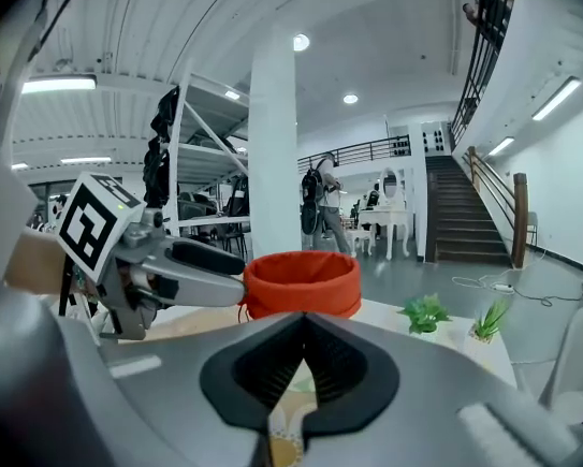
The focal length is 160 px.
Prompt: Where along the depth axis is the spot at pixel (x=233, y=131), counting from the camera?
a. 82 centimetres
b. 134 centimetres
c. 355 centimetres
d. 218 centimetres
Response: b

Prompt: From the spot at pixel (x=397, y=256), how far is the spot at pixel (x=201, y=254)?
a. 1006 centimetres
b. 533 centimetres
c. 283 centimetres
d. 1896 centimetres
Response: c

Prompt: Which would the camera see as farther away: the spot at pixel (x=345, y=174) or the spot at pixel (x=393, y=292)?
a. the spot at pixel (x=393, y=292)
b. the spot at pixel (x=345, y=174)
Response: b

Prompt: In three-dimensional space, how far apart are the spot at pixel (x=434, y=187) and the spot at pixel (x=233, y=131)?
a. 249 centimetres
b. 158 centimetres
Response: a

Prompt: Which would the camera see as farther away: the spot at pixel (x=397, y=256) or the spot at pixel (x=434, y=187)?
a. the spot at pixel (x=397, y=256)
b. the spot at pixel (x=434, y=187)
Response: a

Prompt: Not the pixel distance, the real one: how far is the spot at pixel (x=393, y=292) from the spot at pixel (x=361, y=248)?
a. 167 centimetres
b. 108 centimetres
Response: a

Prompt: Is distance camera to the spot at pixel (x=201, y=254) smaller than 40 centimetres?
a. Yes
b. No
Response: a

